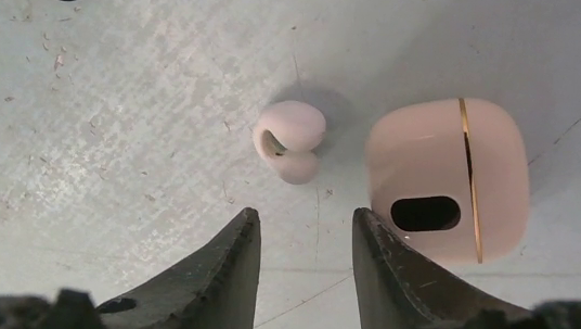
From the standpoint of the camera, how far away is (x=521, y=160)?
4.81 inches

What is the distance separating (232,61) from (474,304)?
100 mm

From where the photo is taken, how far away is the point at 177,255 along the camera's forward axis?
0.197m

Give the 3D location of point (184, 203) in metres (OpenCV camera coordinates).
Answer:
(-0.040, 0.015, 0.179)

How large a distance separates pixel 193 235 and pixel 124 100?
0.060 m

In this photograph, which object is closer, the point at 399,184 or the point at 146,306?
the point at 146,306

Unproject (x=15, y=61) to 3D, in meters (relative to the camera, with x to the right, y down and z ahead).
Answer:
(-0.093, -0.035, 0.160)

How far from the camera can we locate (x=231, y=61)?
0.143 m

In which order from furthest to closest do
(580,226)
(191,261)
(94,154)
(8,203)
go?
(8,203), (94,154), (580,226), (191,261)

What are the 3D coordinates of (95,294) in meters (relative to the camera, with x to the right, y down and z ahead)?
(-0.092, 0.061, 0.223)

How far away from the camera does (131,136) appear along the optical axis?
167mm

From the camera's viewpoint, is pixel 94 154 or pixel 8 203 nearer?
pixel 94 154

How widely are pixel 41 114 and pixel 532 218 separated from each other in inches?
6.86

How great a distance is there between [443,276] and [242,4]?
91 mm

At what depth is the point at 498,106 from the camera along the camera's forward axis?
0.409 ft

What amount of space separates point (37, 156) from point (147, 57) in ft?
0.230

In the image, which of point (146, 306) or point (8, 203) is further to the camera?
point (8, 203)

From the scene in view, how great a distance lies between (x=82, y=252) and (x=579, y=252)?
0.197 metres

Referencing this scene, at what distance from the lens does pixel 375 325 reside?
9.7 centimetres

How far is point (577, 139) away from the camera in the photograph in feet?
0.436

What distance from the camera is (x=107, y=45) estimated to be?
14.9 centimetres

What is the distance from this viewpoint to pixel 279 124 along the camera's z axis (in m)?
0.145

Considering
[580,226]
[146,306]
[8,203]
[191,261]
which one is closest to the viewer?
[146,306]
